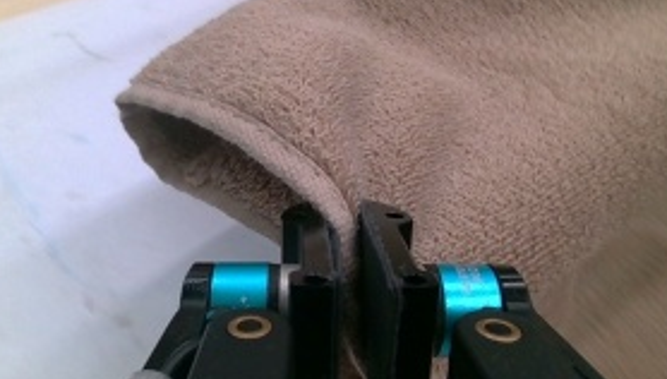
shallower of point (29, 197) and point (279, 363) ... point (279, 363)
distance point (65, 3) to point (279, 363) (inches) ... 12.4
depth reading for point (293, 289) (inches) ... 3.3
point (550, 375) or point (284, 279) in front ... point (550, 375)
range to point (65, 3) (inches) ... 12.0
